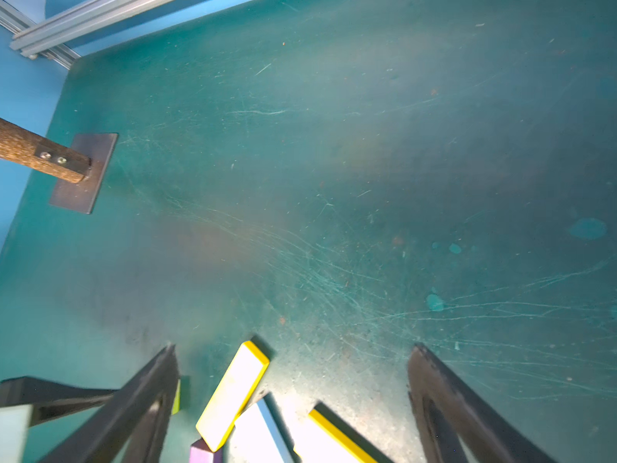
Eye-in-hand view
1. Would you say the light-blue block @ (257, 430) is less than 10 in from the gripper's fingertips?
yes
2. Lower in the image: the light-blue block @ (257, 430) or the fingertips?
the light-blue block @ (257, 430)
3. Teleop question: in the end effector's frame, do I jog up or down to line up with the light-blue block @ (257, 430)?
down
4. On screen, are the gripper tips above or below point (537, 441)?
above
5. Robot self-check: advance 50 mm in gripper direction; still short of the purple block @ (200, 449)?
yes
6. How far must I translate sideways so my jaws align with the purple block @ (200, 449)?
left 0.086 m
